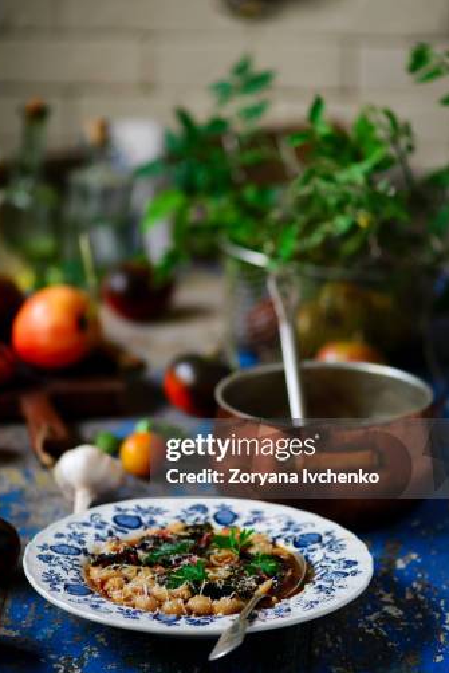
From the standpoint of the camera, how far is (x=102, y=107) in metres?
2.80

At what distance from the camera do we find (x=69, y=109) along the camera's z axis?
2804 mm

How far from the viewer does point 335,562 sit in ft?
2.64

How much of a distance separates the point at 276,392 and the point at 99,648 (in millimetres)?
397

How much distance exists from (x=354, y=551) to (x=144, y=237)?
1.22 m

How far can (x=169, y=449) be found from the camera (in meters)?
1.11

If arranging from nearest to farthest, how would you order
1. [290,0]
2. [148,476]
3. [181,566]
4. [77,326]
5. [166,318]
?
[181,566], [148,476], [77,326], [166,318], [290,0]

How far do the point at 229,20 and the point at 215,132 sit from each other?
1.36 metres

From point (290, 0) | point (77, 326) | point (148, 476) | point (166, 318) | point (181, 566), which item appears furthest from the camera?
point (290, 0)

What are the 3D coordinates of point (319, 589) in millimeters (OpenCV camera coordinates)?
(68, 182, 768)

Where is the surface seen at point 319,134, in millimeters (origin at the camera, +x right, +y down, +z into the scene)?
(113, -239, 1257)

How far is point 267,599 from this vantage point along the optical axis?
30.2 inches

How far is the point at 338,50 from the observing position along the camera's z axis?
2.71 m

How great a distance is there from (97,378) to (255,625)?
633 millimetres

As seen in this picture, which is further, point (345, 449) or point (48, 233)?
point (48, 233)

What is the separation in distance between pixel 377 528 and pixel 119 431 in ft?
1.20

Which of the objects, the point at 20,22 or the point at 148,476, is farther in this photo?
the point at 20,22

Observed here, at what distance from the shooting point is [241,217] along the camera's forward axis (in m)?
1.45

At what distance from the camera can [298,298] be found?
4.46ft

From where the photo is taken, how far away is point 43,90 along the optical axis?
9.14 ft

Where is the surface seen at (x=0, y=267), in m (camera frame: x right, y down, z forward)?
(-0.34, -0.10, 1.61)

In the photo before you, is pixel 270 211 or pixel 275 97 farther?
pixel 275 97

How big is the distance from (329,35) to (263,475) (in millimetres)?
1983
